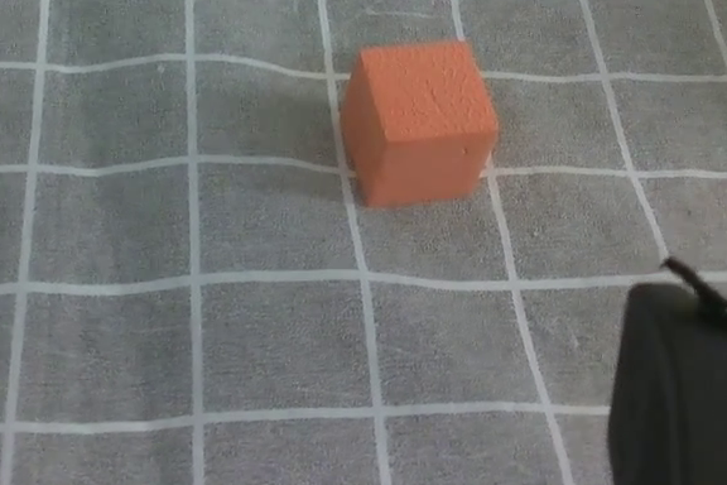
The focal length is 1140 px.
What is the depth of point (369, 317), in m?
0.318
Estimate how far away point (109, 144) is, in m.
0.346
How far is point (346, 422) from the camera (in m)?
0.300
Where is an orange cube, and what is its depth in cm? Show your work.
Pixel: (418, 120)
Opposite edges: (408, 44), (430, 203)
Size in pixels = sqrt((430 - 408)**2 + (203 - 44)**2) = 161 px
Physical size ~ 4.9 cm
Distance = focal length * physical size / size in pixels = 1140 * 4.9 / 161 = 34.7 cm
